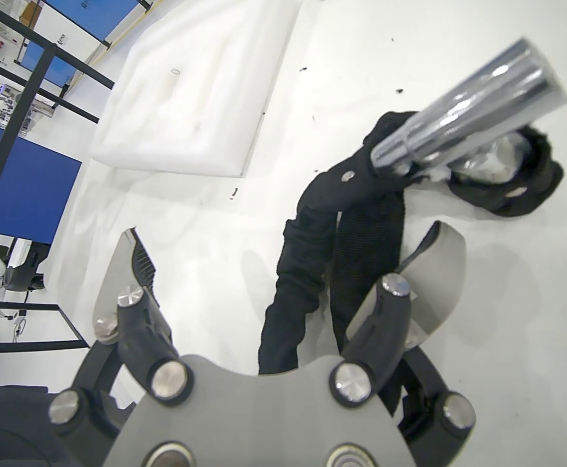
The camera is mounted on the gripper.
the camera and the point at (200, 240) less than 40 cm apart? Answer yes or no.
Yes.
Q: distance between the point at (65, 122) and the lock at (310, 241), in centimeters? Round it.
It's about 542 cm.
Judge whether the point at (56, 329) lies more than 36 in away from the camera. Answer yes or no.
Yes.
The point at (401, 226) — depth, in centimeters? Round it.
Its depth is about 12 cm.
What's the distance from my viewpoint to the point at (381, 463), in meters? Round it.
It's about 0.05 m away.
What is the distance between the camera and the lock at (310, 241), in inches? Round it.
Depth: 5 in.
